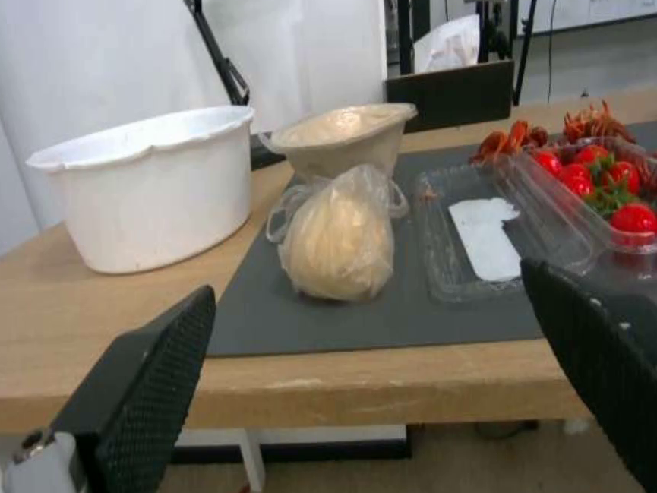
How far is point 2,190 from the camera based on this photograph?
84.4 centimetres

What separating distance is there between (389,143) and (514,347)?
233 millimetres

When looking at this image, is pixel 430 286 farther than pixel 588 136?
No

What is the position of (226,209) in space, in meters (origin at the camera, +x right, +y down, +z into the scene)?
(-0.108, -0.030, 0.395)

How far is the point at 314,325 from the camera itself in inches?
9.95

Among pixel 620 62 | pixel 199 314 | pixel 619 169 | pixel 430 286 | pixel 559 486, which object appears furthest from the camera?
pixel 620 62

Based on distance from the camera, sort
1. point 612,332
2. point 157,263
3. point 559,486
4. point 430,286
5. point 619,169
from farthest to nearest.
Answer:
point 559,486, point 157,263, point 619,169, point 430,286, point 612,332

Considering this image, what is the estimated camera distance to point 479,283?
0.238 metres

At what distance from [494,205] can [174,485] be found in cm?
115.3

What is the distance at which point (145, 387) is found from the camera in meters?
0.078

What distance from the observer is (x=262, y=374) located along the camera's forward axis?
0.225m

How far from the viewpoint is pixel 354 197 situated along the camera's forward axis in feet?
0.863

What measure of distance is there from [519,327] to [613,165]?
7.14 inches

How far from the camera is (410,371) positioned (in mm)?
207

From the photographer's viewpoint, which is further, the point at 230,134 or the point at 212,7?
the point at 212,7

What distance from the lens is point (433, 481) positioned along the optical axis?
0.998 meters

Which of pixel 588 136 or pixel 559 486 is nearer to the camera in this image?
pixel 588 136

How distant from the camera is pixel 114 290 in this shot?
0.351 metres

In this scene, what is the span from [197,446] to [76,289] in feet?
3.013

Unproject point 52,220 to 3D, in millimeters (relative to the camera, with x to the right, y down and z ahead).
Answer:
(-708, -50, 948)

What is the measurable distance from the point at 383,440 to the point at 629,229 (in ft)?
3.053

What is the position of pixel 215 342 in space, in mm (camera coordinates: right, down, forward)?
(-78, 50, 255)

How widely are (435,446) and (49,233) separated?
3.354 ft
